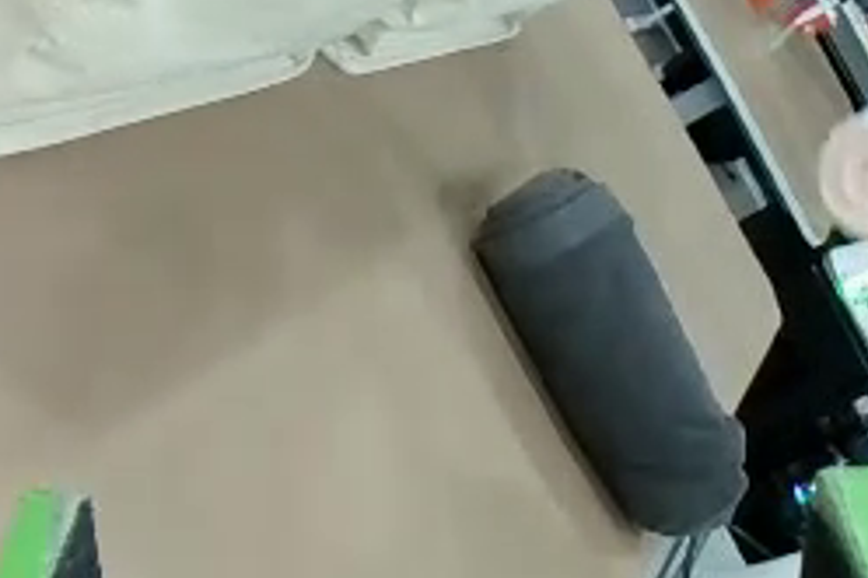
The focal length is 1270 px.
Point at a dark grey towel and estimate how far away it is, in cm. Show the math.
Pixel: (558, 246)
Opposite edges: (526, 187), (703, 526)
Span in the image = √((703 - 526)² + (526 - 187)²) = 382 px
Physical span ≈ 20.2 cm
Depth = focal length · physical span / span in the image = 1270 · 20.2 / 382 = 67.2 cm
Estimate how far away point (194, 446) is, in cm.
42.8
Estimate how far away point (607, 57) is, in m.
1.050
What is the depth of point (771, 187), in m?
1.896
